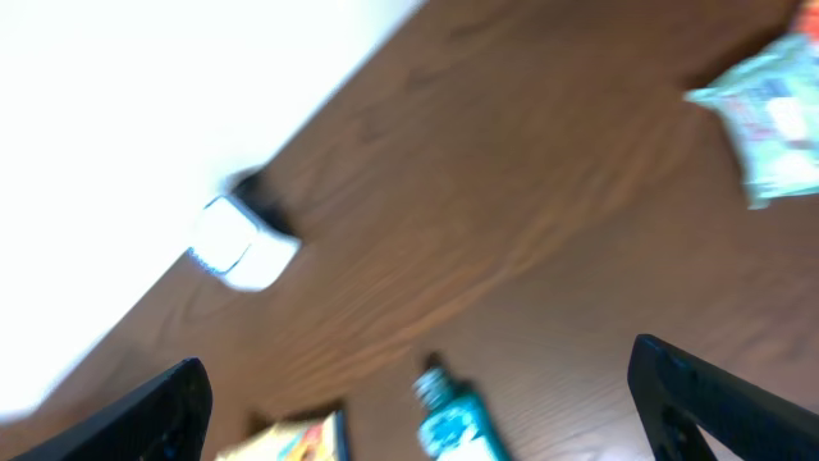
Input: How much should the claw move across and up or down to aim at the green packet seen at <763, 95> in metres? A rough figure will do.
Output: right by 0.30 metres, up by 0.03 metres
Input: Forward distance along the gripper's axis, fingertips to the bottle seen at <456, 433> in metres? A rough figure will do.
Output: 0.23 metres
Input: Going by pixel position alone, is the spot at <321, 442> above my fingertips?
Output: no
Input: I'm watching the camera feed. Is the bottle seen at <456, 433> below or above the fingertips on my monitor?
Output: below
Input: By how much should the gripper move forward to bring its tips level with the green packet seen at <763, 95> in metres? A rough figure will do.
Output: 0.29 metres
